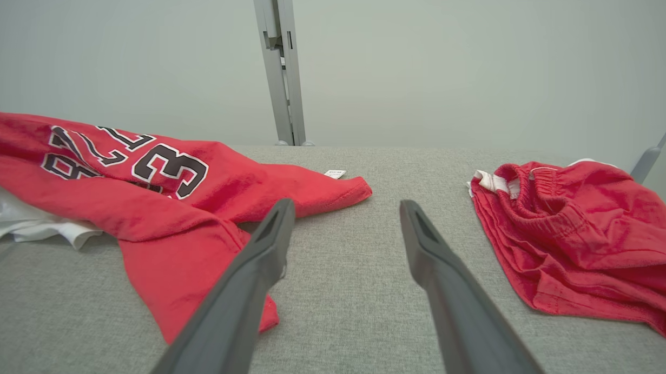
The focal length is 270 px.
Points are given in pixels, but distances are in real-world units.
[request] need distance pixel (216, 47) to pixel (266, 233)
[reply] 665 mm.
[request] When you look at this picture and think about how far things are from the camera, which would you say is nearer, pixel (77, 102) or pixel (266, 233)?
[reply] Pixel (266, 233).
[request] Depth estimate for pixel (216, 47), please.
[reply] 606 mm.
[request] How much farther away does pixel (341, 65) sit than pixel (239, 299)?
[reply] 544 mm.
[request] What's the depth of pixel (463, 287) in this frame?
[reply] 69 mm.
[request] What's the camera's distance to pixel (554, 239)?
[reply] 187 mm.
